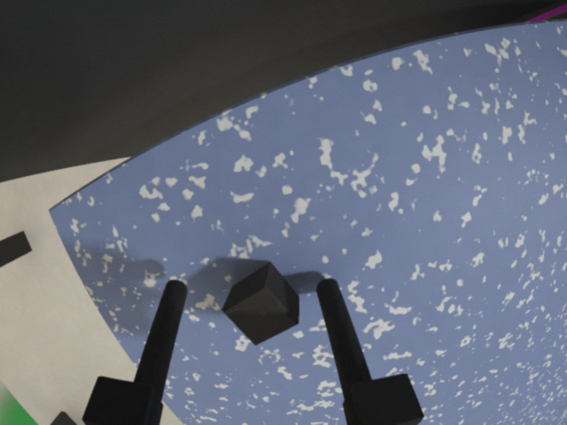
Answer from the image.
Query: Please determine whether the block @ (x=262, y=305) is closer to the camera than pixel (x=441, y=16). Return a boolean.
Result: True
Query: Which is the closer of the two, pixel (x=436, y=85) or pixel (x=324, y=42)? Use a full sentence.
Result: Of pixel (x=436, y=85) and pixel (x=324, y=42), nearest the camera position is pixel (x=436, y=85).
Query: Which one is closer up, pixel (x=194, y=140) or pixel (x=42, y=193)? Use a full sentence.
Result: Between pixel (x=194, y=140) and pixel (x=42, y=193), the lens is nearest to pixel (x=194, y=140).
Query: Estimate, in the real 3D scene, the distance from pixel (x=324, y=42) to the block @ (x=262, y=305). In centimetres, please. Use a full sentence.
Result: The actual distance between pixel (x=324, y=42) and the block @ (x=262, y=305) is close to 16.7 cm.
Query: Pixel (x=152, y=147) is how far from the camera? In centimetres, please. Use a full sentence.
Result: From the lens, pixel (x=152, y=147) is about 12.9 cm away.
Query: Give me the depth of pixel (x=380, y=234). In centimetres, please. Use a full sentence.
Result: The distance from the camera to pixel (x=380, y=234) is 13.4 cm.
